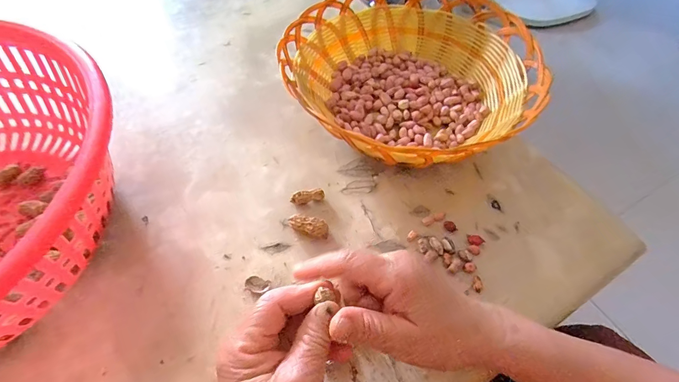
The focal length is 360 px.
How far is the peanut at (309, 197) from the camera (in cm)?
36.0
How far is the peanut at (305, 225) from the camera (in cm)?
34.1
